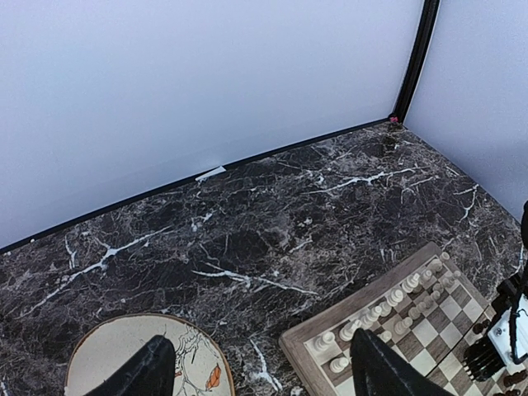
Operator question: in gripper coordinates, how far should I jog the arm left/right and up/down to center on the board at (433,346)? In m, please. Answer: Right 0.216 m and down 0.190 m.
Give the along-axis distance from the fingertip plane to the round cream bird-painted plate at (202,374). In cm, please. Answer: 10.2 cm.
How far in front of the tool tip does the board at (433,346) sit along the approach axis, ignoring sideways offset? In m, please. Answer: 0.113 m.
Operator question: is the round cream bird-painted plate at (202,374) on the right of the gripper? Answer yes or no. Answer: No.
